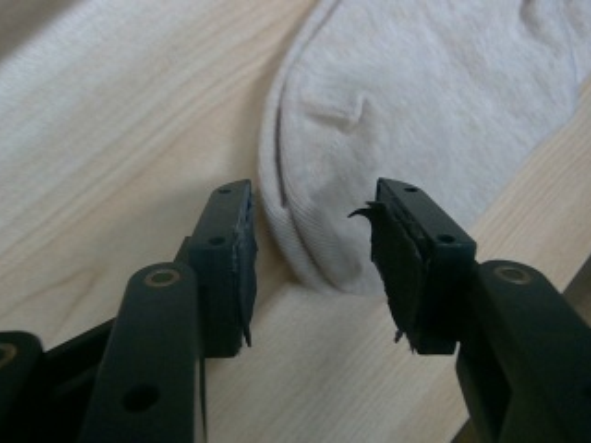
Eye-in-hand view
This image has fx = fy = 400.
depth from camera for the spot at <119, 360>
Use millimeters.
54 mm

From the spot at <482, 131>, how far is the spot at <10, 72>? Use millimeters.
143 mm

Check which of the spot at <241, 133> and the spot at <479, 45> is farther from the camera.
The spot at <479, 45>

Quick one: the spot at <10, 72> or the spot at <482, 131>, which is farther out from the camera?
The spot at <482, 131>

